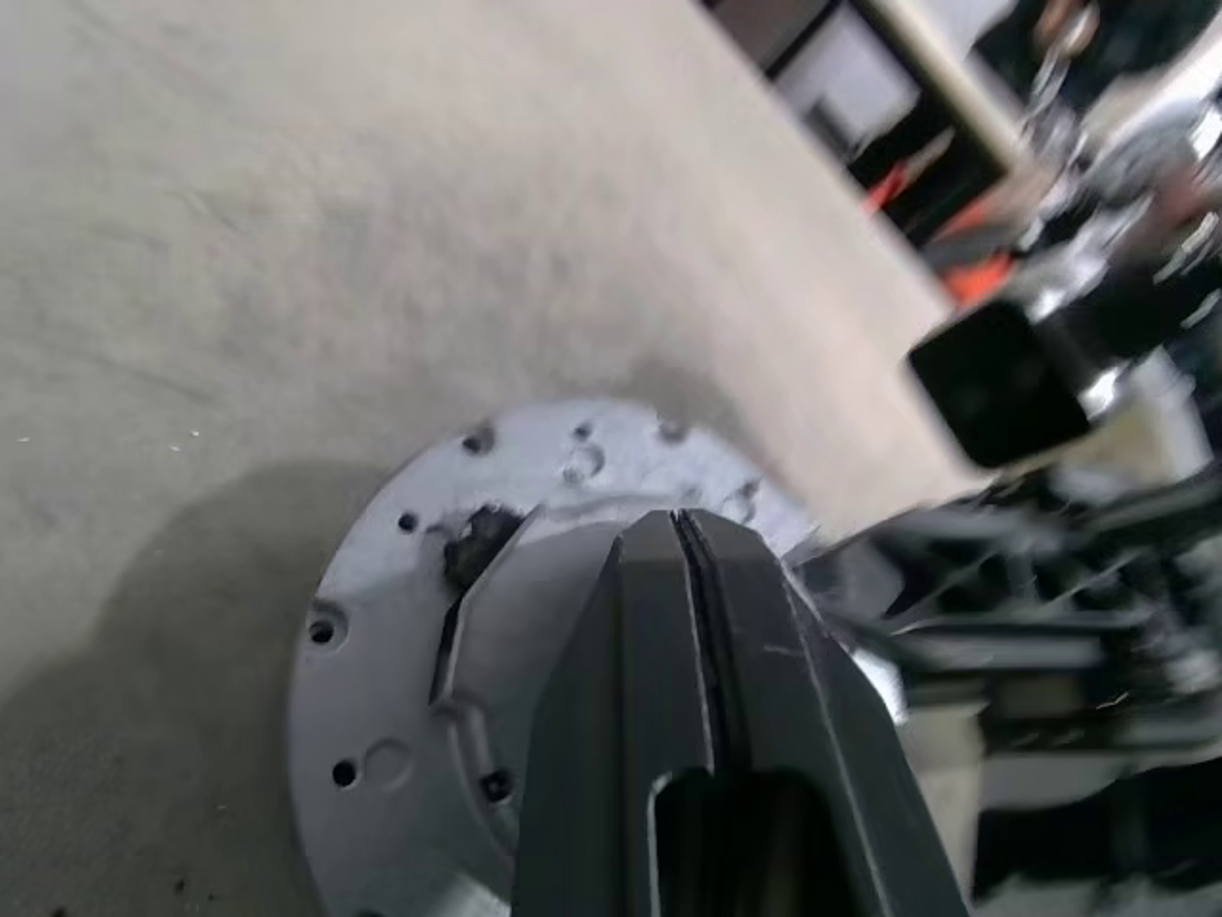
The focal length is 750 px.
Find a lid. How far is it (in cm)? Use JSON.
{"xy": [411, 633], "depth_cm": 9.8}
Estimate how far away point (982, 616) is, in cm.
11.0
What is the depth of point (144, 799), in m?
0.085
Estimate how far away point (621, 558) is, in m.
0.083
